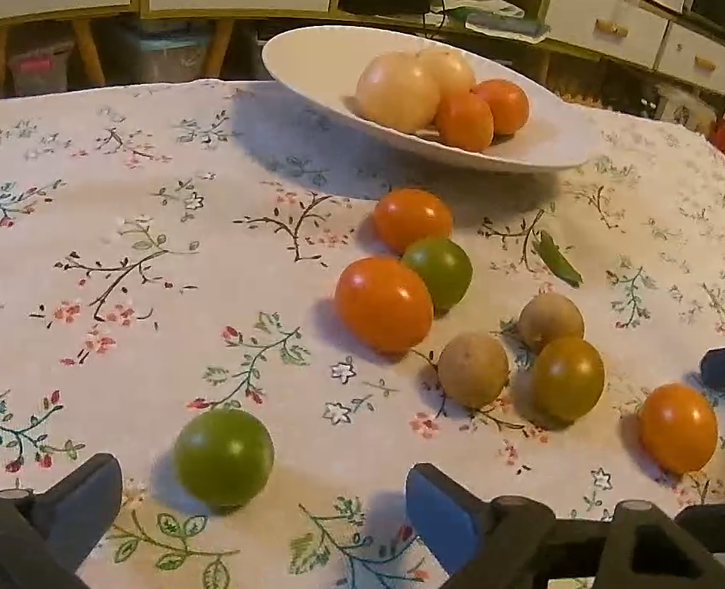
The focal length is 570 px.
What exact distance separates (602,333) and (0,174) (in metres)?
0.303

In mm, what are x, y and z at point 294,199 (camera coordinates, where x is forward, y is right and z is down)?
(257, -31, -44)

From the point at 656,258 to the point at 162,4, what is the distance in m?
0.964

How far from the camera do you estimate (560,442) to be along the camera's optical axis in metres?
0.195

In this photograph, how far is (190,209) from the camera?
0.244 meters

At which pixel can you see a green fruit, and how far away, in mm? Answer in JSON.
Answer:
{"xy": [224, 458], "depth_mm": 139}

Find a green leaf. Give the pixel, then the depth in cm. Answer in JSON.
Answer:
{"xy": [557, 258], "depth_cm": 28.4}

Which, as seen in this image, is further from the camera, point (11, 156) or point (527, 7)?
point (527, 7)

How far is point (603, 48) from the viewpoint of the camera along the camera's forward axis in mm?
1342

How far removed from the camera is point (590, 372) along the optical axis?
19.6cm

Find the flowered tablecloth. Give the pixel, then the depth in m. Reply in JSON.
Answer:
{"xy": [52, 288], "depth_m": 0.191}

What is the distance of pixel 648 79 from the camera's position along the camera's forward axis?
1.505m

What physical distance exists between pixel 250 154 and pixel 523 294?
158 millimetres

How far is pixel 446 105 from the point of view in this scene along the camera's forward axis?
32.3 cm

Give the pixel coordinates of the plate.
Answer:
(549, 151)

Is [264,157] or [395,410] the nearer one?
[395,410]

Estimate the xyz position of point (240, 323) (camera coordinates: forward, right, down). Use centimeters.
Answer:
(20.3, -4.4, 1.0)

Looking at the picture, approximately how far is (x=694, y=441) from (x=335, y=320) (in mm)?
147

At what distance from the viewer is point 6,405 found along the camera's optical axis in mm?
151

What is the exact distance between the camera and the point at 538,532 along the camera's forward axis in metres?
0.088

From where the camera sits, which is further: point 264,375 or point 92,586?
point 264,375
